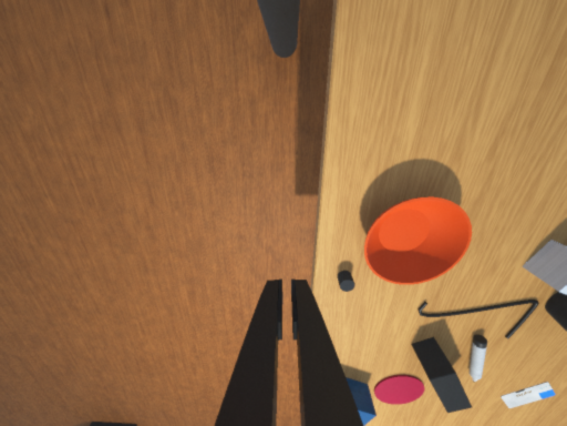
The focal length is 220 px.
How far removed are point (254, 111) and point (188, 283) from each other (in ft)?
3.172

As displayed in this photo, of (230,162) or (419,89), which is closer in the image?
(419,89)

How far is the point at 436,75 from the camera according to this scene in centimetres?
22.7

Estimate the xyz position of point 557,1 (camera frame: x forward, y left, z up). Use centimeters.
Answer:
(20.0, -24.7, 19.0)

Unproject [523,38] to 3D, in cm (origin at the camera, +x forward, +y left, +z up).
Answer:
(21.1, -22.9, 16.6)

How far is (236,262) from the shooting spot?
1.166 m

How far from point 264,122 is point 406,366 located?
85.2 cm

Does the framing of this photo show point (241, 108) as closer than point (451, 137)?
No

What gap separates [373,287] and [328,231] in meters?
0.126

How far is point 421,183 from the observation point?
0.897 ft

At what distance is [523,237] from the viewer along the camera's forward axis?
299 mm

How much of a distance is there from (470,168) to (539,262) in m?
0.178

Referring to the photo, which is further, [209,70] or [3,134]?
[3,134]

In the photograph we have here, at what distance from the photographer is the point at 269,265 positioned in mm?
1167

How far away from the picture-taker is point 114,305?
52.53 inches

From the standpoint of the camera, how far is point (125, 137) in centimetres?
92.1

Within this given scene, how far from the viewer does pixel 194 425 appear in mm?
1900
